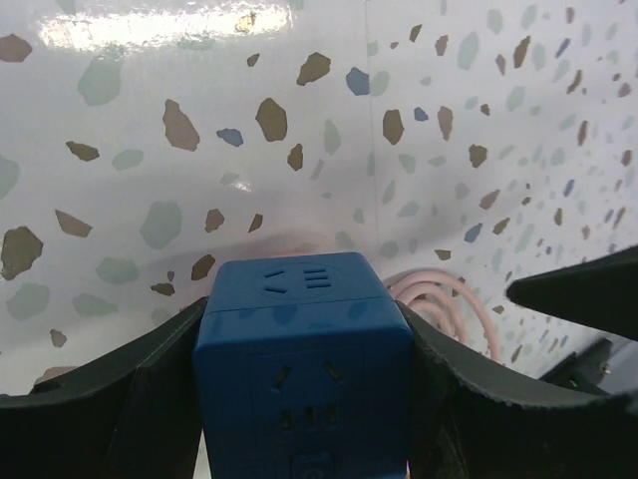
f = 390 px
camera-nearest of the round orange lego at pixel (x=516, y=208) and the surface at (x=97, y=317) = not in the image
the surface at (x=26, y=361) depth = 153 millimetres
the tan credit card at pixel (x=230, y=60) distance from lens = not found
